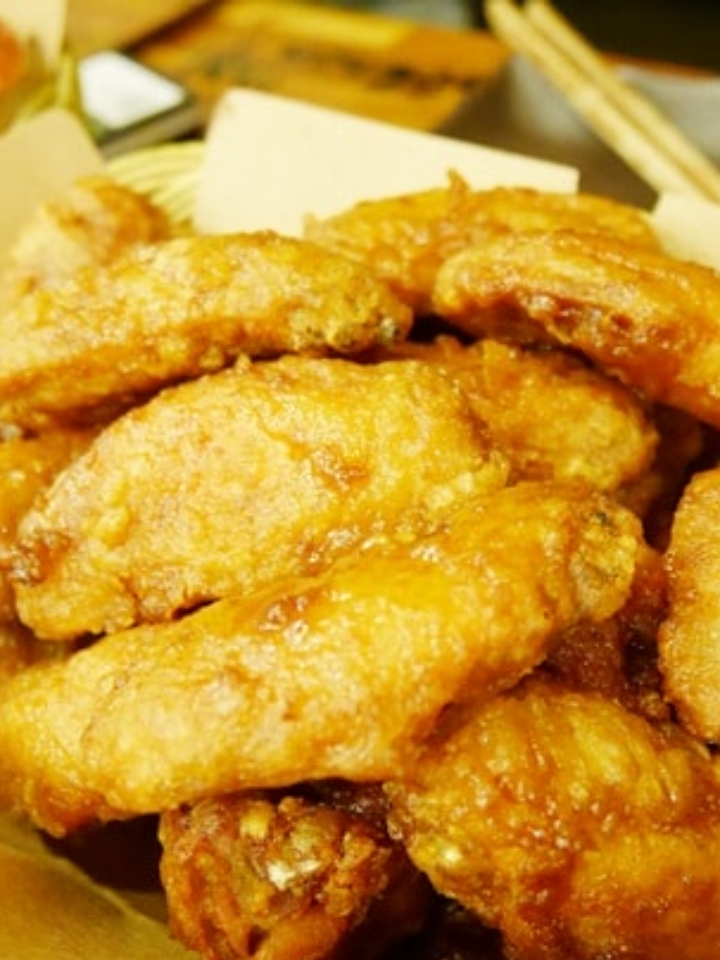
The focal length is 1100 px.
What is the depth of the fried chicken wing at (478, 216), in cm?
25.5
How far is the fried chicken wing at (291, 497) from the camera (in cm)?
20.0
